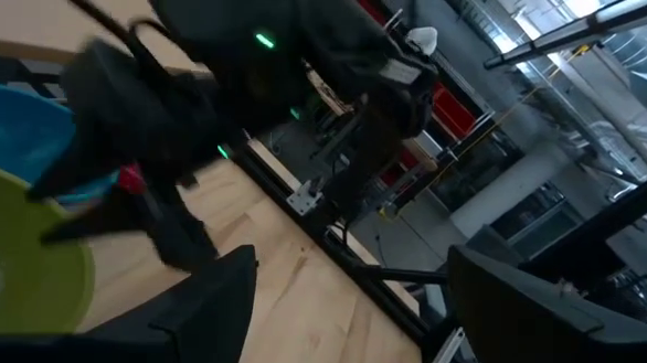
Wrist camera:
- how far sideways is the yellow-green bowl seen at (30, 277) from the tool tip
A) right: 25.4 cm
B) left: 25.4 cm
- B)
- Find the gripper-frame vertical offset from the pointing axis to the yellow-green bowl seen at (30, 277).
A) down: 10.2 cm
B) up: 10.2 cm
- A)
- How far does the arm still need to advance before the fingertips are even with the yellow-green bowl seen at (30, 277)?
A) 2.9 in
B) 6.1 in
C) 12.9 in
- B)
